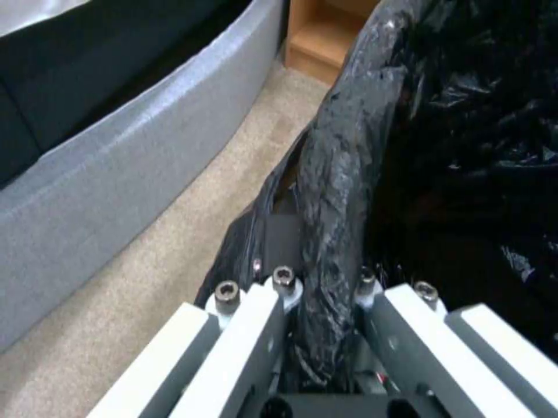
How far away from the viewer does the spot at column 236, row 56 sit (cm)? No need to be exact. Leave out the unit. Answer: 63
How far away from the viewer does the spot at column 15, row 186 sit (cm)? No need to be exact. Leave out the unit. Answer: 36
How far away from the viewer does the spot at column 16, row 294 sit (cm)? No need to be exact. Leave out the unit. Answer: 40
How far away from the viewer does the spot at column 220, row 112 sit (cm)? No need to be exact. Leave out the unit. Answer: 64
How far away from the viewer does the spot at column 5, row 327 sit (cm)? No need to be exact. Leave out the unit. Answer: 41
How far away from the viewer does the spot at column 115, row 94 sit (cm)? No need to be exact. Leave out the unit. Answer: 45
